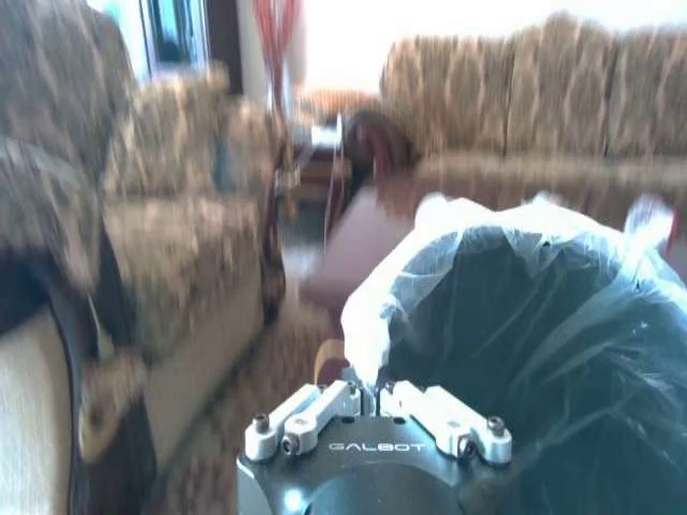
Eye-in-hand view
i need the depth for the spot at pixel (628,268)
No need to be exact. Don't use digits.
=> twenty-two centimetres
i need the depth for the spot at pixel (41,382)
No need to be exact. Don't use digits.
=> sixty-one centimetres
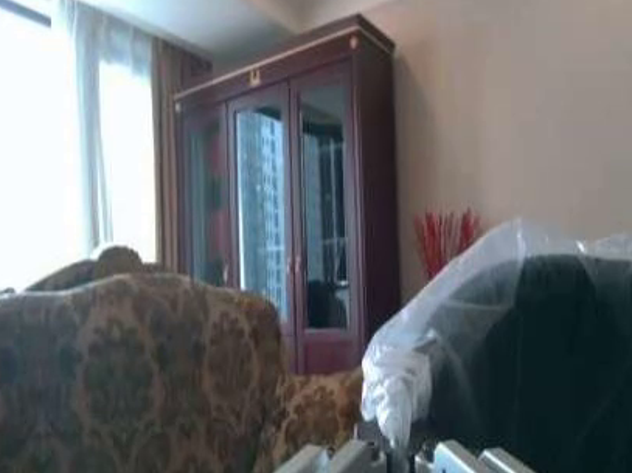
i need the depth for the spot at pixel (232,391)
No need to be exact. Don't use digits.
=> one hundred fifty-one centimetres
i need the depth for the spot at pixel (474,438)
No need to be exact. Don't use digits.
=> twenty-two centimetres
